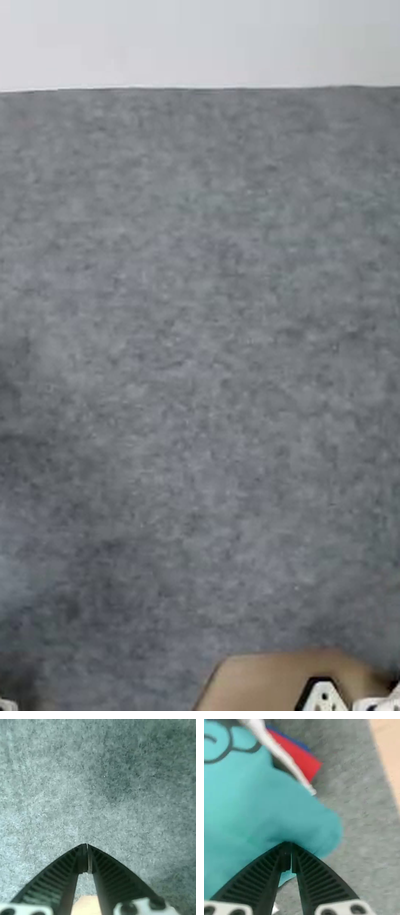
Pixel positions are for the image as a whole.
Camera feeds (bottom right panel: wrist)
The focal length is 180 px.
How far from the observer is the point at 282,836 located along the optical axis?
0.464ft

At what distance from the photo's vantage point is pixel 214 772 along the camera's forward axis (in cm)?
12.2

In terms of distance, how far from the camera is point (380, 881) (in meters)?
0.252

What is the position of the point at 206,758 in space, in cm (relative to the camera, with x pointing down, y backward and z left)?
(-3.8, -11.9, 6.2)

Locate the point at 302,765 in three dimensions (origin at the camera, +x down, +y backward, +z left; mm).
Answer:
(-45, -161, 0)

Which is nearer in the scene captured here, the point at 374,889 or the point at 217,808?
the point at 217,808

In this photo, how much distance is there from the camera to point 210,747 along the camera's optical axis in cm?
11.9

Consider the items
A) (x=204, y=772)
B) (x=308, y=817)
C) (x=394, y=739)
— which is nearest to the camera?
(x=204, y=772)

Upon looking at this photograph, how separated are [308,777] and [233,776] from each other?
65mm

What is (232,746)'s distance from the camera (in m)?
0.122

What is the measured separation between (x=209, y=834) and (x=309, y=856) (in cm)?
7.2

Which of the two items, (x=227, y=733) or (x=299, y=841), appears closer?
(x=227, y=733)

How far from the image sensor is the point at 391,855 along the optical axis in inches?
9.98

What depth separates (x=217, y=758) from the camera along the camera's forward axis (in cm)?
12.1

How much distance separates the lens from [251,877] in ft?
0.309

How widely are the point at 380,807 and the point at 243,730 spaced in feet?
0.626

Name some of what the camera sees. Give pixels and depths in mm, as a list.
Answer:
- teal shirt [228,800]: 126 mm
- red shirt [300,758]: 160 mm
